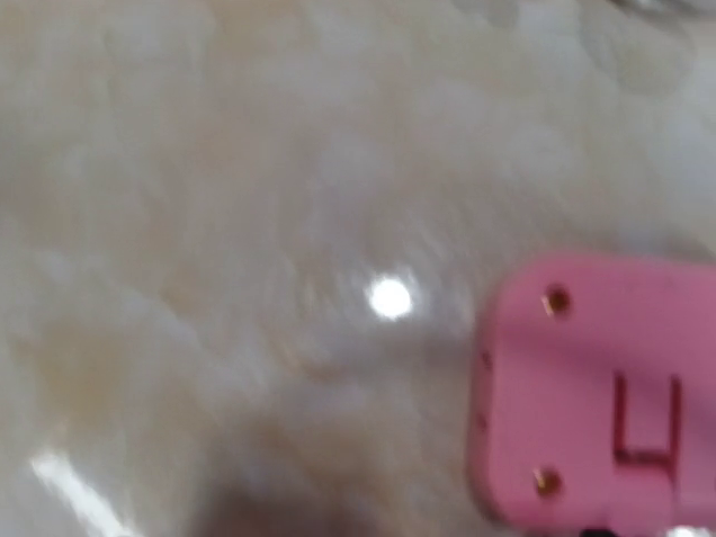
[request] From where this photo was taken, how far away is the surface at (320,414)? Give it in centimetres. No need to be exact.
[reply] The depth is 12 cm.
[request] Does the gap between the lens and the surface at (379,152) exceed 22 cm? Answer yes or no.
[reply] no
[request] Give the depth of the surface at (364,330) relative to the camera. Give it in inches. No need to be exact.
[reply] Depth: 5 in.
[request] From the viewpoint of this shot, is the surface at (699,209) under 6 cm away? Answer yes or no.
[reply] no
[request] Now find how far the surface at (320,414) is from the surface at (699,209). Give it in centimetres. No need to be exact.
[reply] 10 cm
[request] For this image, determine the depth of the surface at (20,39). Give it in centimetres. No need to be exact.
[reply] Its depth is about 13 cm.
